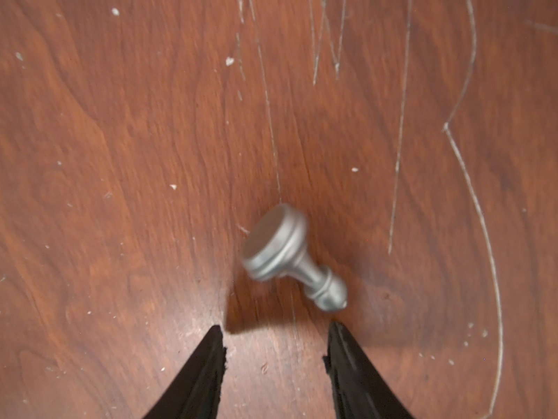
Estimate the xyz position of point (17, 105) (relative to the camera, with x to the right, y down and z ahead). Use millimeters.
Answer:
(-101, -37, 90)

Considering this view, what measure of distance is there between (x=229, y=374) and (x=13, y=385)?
0.119 meters

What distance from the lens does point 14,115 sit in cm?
9.1

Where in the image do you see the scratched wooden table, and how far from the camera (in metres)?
(100, 144), 0.090 metres

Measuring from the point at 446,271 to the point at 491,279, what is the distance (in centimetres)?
1.6

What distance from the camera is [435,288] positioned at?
87 mm

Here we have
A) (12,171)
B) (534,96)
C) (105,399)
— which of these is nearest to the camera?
(534,96)

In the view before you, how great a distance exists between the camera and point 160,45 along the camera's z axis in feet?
0.261

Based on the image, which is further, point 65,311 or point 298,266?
point 65,311

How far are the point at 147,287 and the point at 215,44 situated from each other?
93mm

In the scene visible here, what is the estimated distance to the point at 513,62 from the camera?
70 millimetres

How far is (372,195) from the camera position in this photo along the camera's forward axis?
0.271 ft

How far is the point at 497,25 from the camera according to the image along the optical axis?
0.069 metres

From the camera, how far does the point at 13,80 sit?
0.288 ft

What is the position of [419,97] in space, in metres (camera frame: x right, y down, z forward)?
(0.045, -0.034, 0.075)

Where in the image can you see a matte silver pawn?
(281, 250)

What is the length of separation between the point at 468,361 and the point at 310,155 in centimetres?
9.7

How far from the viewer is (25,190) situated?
98mm
